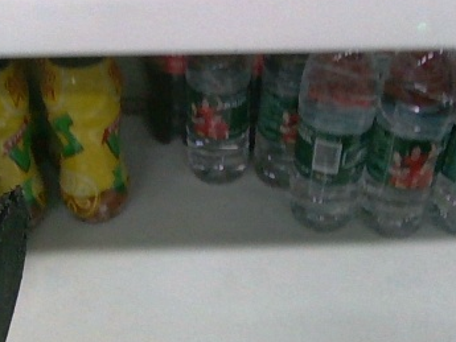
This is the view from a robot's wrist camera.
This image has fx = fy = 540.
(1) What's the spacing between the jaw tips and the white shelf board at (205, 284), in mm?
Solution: 370 mm.
